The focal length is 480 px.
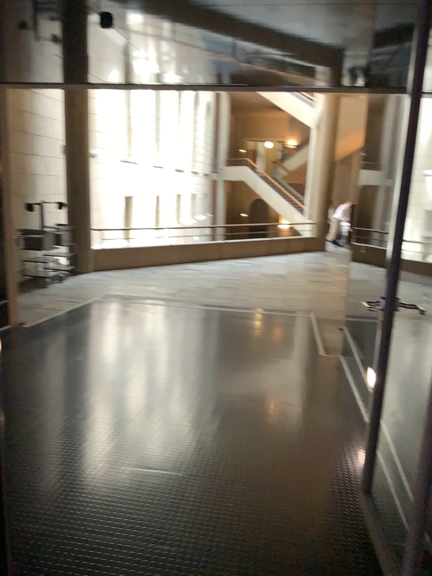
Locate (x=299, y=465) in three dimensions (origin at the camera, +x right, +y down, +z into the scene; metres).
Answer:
(0.50, 1.09, 2.90)

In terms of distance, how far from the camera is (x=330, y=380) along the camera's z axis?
14.0ft

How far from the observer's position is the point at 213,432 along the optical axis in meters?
3.29

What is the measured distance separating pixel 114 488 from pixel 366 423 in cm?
137

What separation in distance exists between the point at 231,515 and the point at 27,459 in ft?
4.18

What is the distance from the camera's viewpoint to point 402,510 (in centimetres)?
182

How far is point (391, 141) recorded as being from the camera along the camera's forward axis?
354 centimetres

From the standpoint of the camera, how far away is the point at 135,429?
3.27m

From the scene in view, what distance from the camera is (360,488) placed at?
2.54m

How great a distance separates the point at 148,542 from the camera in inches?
85.9

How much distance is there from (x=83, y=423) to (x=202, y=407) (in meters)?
0.88

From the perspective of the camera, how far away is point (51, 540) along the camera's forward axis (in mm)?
2152

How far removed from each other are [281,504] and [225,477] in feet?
1.24

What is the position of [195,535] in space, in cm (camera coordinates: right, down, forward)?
(-10, 116, 224)

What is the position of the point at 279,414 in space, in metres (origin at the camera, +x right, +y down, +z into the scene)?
(0.47, 0.96, 3.60)

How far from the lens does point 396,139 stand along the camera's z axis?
3.44 metres
